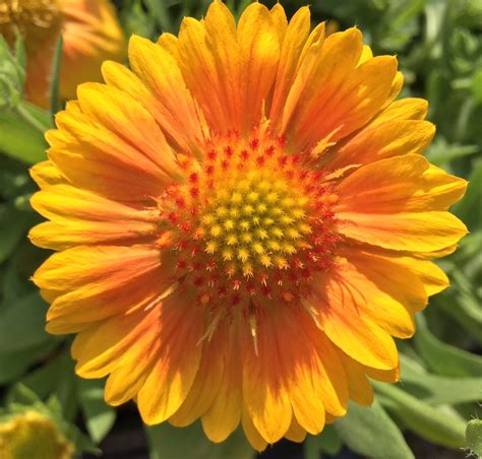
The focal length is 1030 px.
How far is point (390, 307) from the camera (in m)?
0.178
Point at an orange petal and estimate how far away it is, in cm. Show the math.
Pixel: (267, 380)
Opposite edges: (264, 317), (269, 442)
Size in the image = √((269 − 264)² + (442 − 317)²) = 125 px
True size ≈ 2.2 cm
Distance = focal length × true size ÷ size in the image = 1030 × 2.2 ÷ 125 = 18.1 cm
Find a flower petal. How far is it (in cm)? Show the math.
Pixel: (173, 359)
Opposite edges: (156, 422), (189, 296)
Size in the image = √((189 − 156)² + (422 − 296)²) = 130 px
True size ≈ 2.4 cm
Distance = focal length × true size ÷ size in the image = 1030 × 2.4 ÷ 130 = 19.0 cm
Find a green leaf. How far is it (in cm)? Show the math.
Pixel: (422, 416)
Opposite edges: (373, 385), (464, 442)
Size in the image = √((464 − 373)² + (442 − 385)²) = 107 px
True size ≈ 2.2 cm
Distance = focal length × true size ÷ size in the image = 1030 × 2.2 ÷ 107 = 21.2 cm
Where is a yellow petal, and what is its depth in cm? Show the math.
Pixel: (399, 187)
Opposite edges: (338, 190), (466, 184)
Size in the image = √((466 − 338)² + (190 − 184)²) = 128 px
True size ≈ 2.2 cm
Distance = focal length × true size ÷ size in the image = 1030 × 2.2 ÷ 128 = 17.7 cm
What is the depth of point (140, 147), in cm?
18.4
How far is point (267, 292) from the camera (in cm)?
18.6
